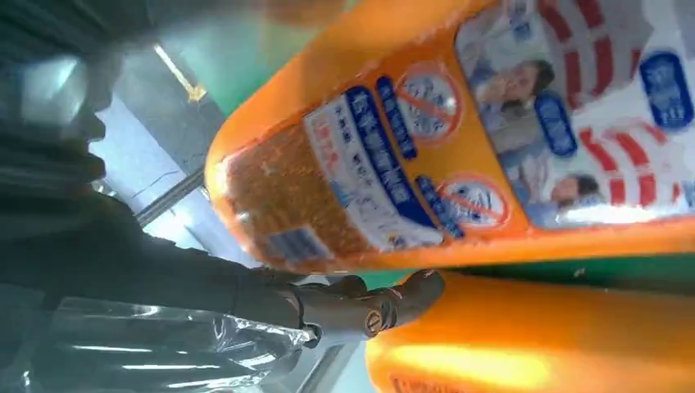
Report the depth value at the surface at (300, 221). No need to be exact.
That's 12 centimeters.

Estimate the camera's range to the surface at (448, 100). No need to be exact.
Looks like 7 centimeters.

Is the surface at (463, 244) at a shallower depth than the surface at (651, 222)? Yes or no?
No

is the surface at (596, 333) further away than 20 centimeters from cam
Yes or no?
No

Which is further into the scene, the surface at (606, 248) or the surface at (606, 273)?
The surface at (606, 273), by depth.

